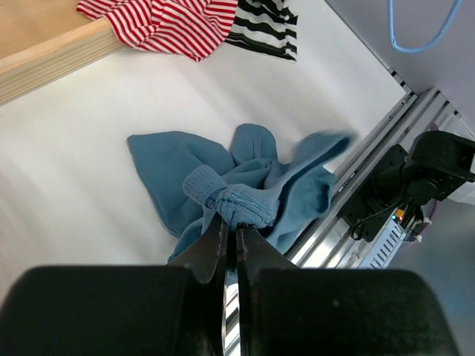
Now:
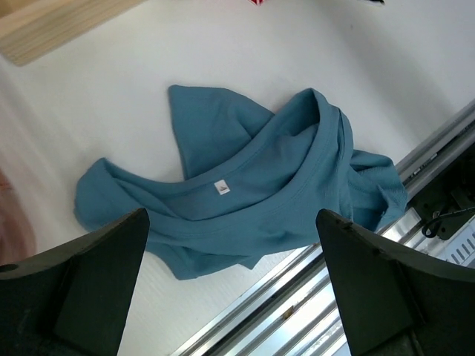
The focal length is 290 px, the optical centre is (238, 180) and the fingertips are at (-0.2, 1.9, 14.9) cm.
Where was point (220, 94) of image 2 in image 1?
[174, 136]
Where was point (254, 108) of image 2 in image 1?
[205, 144]
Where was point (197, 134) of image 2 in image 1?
[161, 173]
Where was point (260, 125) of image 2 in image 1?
[213, 157]
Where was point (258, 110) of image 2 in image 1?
[209, 144]
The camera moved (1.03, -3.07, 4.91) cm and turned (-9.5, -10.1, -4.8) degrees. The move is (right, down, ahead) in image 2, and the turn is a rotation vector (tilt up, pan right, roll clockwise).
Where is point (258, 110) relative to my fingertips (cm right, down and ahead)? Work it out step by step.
Same point in image 1: (209, 144)
Lens distortion: small, but the shift is too small to rely on once the turn is undone
Depth by eye: about 35.2 cm
Right of the camera = (x - centre x) * depth / focal length = (258 - 238) * 35.2 / 290 = 2.4 cm
Down from the camera = (y - centre y) * depth / focal length = (110 - 180) * 35.2 / 290 = -8.5 cm
Offset = (right, down, depth) - fingertips = (2.4, -8.5, 35.2) - (-0.2, 1.9, 14.9) = (2.6, -10.4, 20.3) cm
Would closing now pinch that exact spot? no
